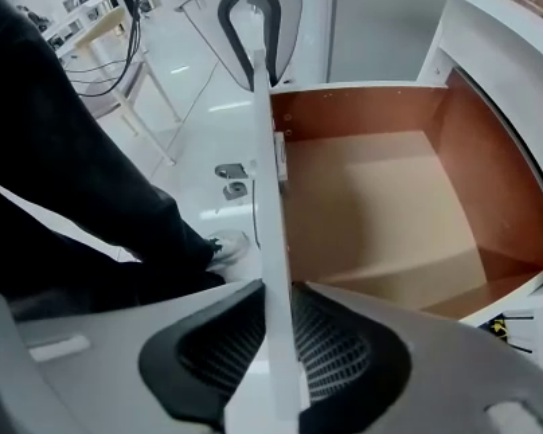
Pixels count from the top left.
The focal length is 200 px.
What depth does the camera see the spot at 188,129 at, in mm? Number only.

1008

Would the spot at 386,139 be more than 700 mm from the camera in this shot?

No.

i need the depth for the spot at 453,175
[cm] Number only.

23.9

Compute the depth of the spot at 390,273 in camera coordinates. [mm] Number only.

223

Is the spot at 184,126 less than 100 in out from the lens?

Yes.

